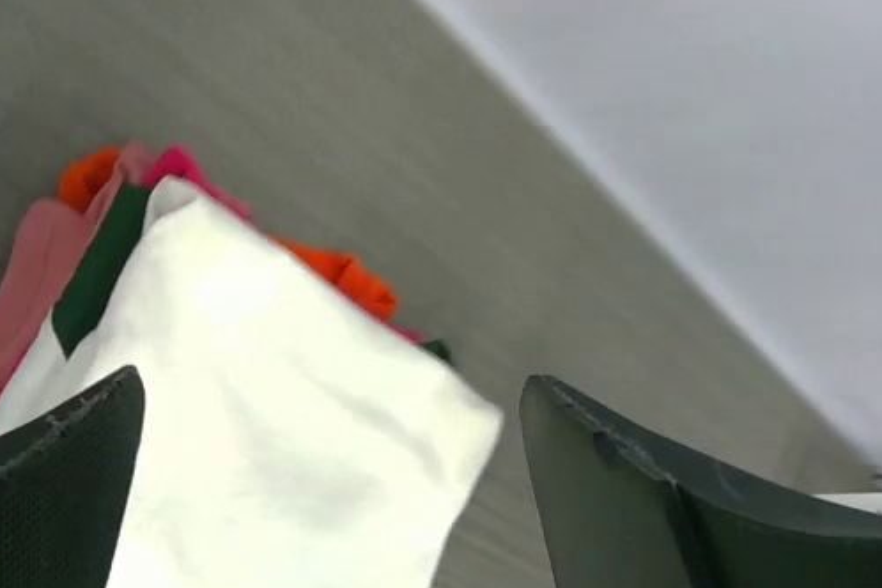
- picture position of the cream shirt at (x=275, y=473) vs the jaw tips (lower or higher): lower
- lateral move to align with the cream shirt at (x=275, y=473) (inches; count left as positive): 1.4
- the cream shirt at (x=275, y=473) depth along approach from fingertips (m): 0.076
